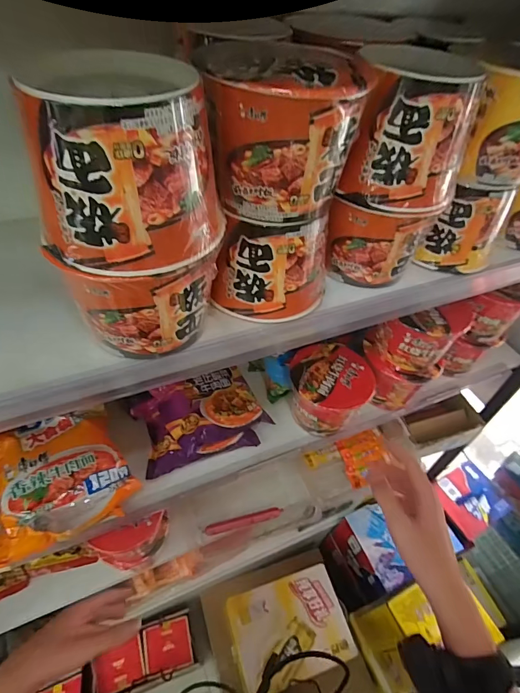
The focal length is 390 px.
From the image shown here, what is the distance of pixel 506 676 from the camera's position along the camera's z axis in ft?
1.143

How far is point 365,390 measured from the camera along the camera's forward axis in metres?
0.618

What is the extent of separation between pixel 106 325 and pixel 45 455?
11.49 inches

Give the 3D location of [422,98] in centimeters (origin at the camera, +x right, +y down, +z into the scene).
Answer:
(13.5, -20.6, 32.7)

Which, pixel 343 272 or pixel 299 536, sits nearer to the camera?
pixel 343 272

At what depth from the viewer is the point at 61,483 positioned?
504mm

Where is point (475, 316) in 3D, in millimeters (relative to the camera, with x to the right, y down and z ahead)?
(369, -52, 673)

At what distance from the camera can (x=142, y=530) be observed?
2.114 feet

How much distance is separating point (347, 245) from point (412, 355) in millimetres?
250

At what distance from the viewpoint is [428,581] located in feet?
1.294

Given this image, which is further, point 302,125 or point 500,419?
point 500,419

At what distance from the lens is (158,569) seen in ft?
2.934

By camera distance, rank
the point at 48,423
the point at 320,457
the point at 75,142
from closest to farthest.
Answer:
the point at 75,142 → the point at 48,423 → the point at 320,457

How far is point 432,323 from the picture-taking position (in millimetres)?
573

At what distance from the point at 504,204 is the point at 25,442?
68.0 cm

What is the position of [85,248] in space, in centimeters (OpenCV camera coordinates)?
(-12.2, -6.9, 27.5)

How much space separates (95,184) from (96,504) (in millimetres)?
421

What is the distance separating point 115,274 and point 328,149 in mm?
190

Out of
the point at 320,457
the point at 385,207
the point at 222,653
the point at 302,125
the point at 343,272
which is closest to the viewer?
the point at 302,125

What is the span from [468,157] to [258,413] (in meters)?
0.438

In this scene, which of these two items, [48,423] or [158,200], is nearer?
[158,200]

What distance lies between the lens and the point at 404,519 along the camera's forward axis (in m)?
0.423

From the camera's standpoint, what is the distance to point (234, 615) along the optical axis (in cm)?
96.1
